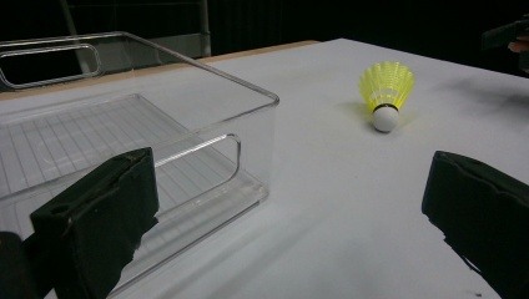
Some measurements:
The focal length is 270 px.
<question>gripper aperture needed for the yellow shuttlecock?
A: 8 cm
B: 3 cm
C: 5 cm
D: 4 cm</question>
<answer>C: 5 cm</answer>
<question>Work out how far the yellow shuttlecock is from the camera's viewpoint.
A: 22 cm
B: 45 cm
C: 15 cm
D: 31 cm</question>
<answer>D: 31 cm</answer>
